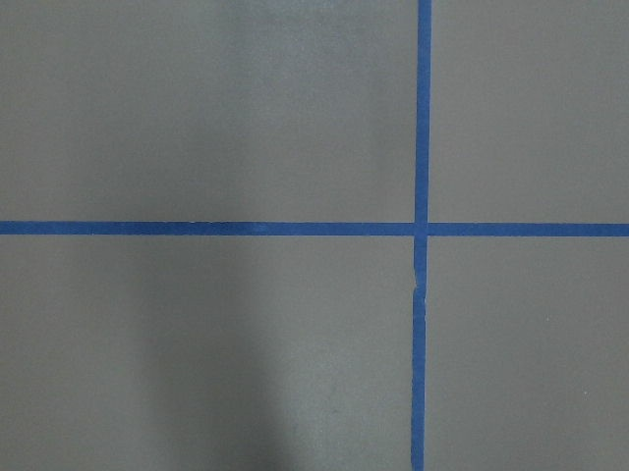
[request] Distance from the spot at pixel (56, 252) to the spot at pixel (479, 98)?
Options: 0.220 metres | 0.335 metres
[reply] 0.335 metres
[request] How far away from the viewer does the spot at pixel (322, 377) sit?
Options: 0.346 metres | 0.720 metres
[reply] 0.346 metres
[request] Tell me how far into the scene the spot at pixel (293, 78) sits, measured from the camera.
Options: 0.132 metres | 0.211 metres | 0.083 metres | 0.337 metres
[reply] 0.337 metres
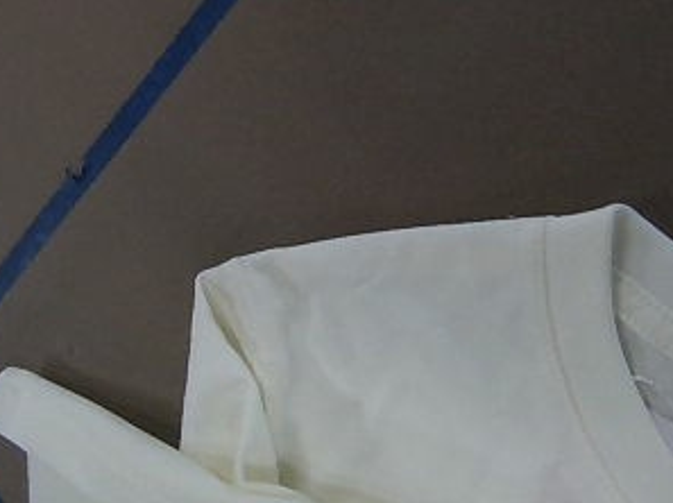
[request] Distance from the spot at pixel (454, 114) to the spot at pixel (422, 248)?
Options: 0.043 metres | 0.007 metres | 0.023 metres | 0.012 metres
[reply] 0.043 metres
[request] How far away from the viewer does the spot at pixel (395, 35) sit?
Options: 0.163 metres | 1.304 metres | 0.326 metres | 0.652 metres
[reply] 0.326 metres
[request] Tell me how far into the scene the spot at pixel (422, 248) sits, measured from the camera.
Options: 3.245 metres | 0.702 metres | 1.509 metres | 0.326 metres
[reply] 0.326 metres
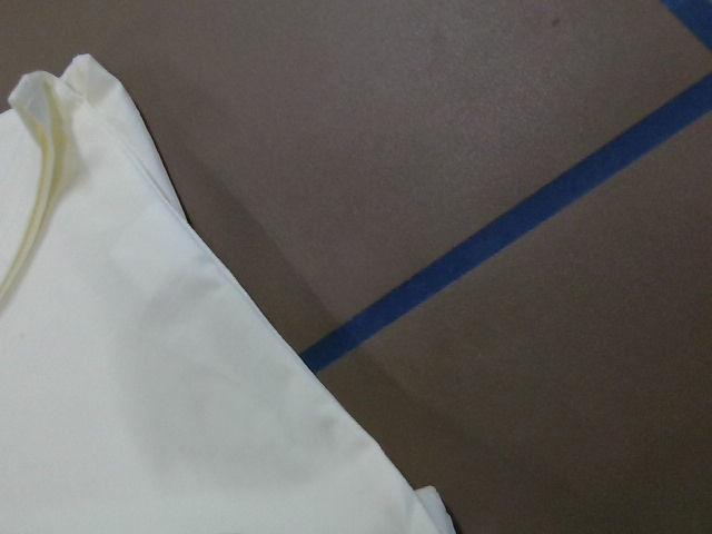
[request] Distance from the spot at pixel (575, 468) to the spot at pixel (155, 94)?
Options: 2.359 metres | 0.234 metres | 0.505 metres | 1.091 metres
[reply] 0.234 metres
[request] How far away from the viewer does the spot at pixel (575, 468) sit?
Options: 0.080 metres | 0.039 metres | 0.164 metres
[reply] 0.164 metres
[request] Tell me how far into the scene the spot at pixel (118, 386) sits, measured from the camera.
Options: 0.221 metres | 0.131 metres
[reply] 0.221 metres
